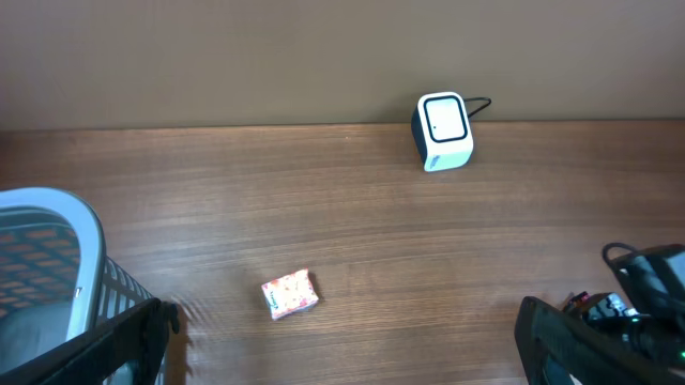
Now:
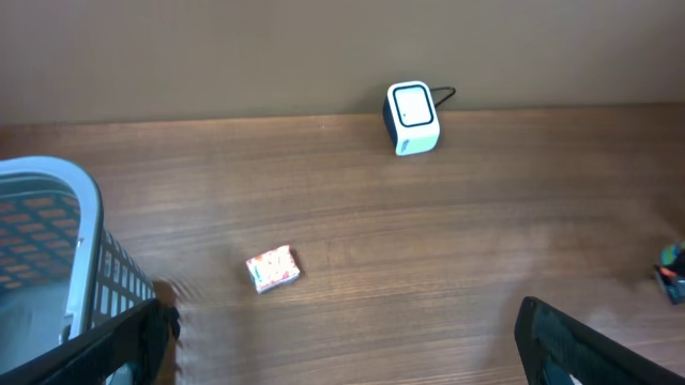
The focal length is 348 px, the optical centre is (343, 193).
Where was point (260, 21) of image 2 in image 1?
[284, 27]
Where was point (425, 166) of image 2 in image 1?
[455, 183]
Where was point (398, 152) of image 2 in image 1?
[427, 168]
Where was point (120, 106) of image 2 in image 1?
[135, 112]
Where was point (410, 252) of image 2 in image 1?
[437, 280]
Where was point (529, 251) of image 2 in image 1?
[568, 283]
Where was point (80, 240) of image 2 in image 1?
[79, 289]
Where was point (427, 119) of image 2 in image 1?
[460, 134]
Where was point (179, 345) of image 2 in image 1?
[189, 373]
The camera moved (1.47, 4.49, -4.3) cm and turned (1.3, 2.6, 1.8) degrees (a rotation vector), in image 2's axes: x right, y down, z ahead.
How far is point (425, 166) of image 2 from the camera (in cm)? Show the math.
Same point in image 1: (455, 183)
Lens distortion: small
Corrected for the turn = (455, 183) rotated by (-1.3, -2.6, -1.8) degrees = (438, 188)
Shift in y = 188 − 166 = 22 px
Pixels from centre = 188 − 193 = -5 px
Depth = (focal length × move down − pixels from centre × move ahead) ÷ shift = (348 × 4.49 − (-5) × (-4.3)) ÷ 22 = (1562.52 − 21.5) ÷ 22 = 1541.02 ÷ 22 = 70.0 cm
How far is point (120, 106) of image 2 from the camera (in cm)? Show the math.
Same point in image 1: (135, 112)
Lens distortion: small
Corrected for the turn = (135, 112) rotated by (-1.3, -2.6, -1.8) degrees = (112, 125)
Shift in y = 125 − 106 = 19 px
Pixels from centre = 125 − 193 = -68 px
Depth = (focal length × move down − pixels from centre × move ahead) ÷ shift = (348 × 4.49 − (-68) × (-4.3)) ÷ 19 = (1562.52 − 292.4) ÷ 19 = 1270.12 ÷ 19 = 66.8 cm
